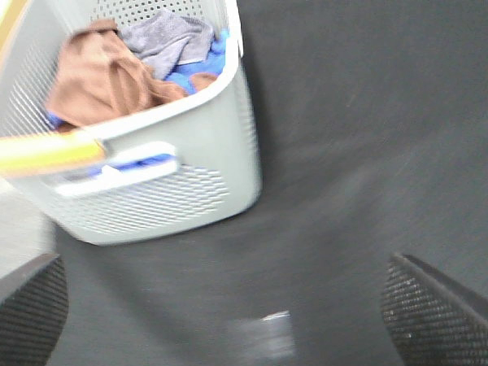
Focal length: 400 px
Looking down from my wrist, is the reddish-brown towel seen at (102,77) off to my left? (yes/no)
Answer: Yes.
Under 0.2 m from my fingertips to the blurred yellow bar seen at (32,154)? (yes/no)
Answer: No.
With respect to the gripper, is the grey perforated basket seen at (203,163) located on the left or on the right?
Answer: Left.
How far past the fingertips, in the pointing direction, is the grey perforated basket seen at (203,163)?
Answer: 0.24 m.
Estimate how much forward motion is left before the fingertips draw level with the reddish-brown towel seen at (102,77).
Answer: 0.39 m.
